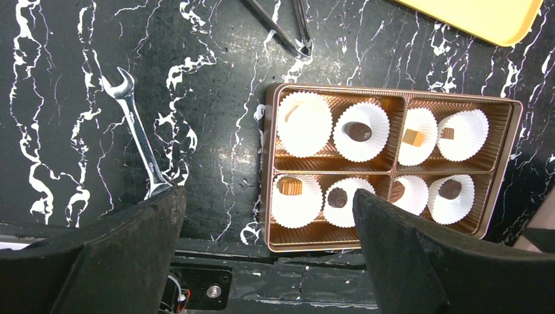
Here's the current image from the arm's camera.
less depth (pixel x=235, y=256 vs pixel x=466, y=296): Pixel x=466, y=296
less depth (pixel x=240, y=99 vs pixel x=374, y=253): Pixel x=374, y=253
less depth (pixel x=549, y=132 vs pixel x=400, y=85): Pixel x=400, y=85
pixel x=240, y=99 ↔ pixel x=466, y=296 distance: 311 millimeters
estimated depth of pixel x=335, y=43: 347 millimeters
